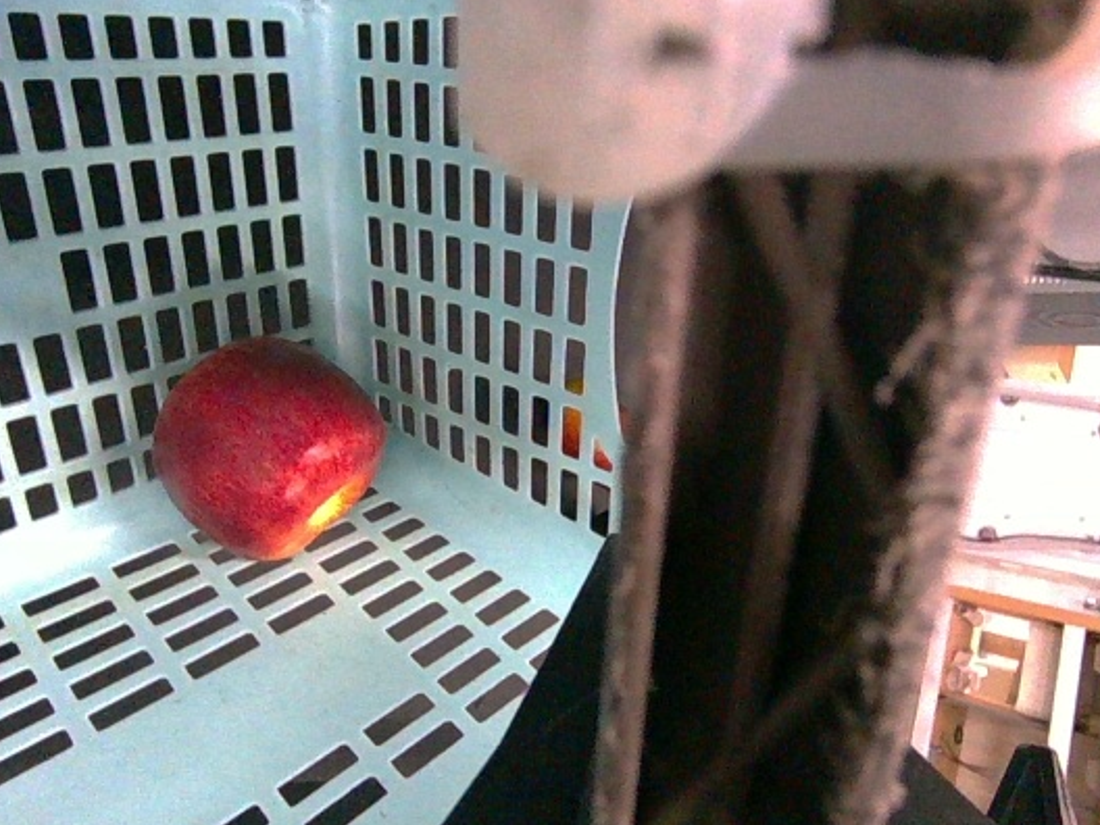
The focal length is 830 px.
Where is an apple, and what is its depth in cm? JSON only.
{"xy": [265, 448], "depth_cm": 27.3}
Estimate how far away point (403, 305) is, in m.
0.329
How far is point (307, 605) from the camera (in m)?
0.293
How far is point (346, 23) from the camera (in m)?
0.294
